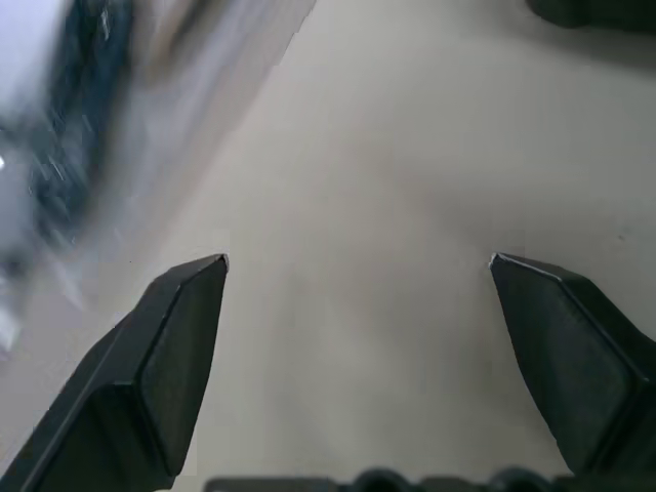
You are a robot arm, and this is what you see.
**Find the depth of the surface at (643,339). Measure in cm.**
about 6.3 cm

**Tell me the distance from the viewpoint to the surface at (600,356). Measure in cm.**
about 6.4 cm

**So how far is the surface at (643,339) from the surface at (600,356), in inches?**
about 0.3 in

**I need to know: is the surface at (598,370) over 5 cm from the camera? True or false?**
true

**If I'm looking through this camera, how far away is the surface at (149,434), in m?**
about 0.061 m

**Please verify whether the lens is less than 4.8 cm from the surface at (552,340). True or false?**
false

